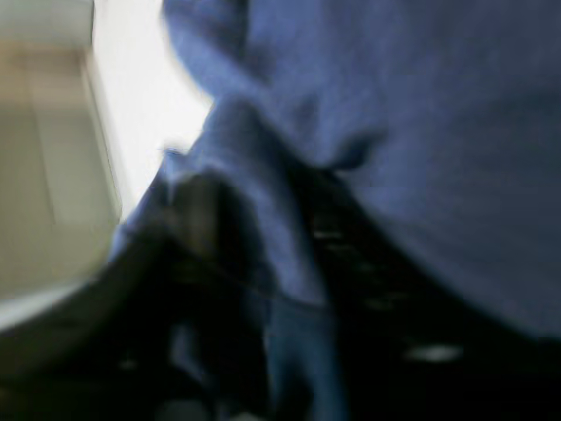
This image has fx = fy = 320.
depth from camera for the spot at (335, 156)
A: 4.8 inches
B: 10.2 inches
A
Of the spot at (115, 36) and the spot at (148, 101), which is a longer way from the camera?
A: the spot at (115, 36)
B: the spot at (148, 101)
A
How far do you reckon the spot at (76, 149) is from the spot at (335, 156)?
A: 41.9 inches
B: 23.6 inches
B
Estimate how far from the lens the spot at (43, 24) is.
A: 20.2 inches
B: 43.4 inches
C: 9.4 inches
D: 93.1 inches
A
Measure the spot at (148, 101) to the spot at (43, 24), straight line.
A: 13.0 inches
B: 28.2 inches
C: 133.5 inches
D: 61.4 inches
A
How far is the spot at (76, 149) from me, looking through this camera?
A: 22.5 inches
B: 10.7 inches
A
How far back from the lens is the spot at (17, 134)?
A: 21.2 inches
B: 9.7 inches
A
